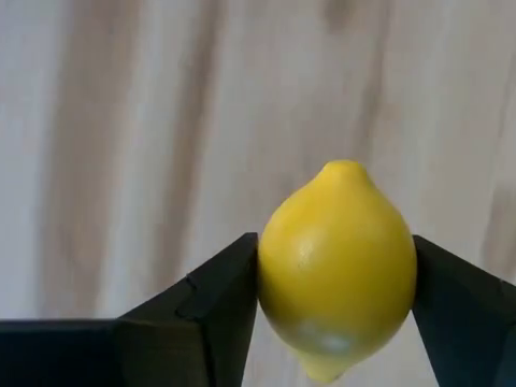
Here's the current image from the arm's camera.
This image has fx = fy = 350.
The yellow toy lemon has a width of 1.7 inches.
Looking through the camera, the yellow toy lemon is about 3.3 inches away.
